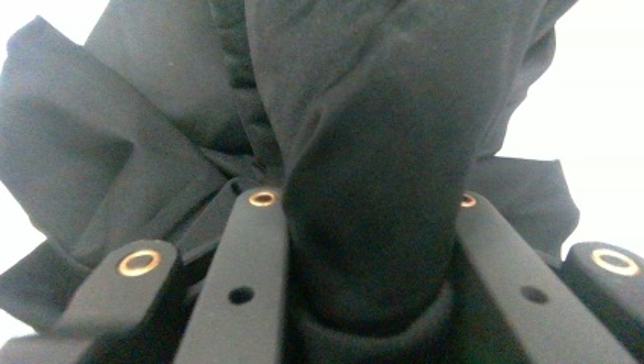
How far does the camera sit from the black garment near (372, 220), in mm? 65 millimeters
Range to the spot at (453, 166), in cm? 6.7 centimeters
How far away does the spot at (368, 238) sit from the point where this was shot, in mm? 66 millimeters
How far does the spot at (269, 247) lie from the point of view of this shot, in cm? 6.8 centimeters
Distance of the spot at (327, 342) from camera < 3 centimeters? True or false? false
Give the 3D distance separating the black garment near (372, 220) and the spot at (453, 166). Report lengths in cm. 2.0 centimeters
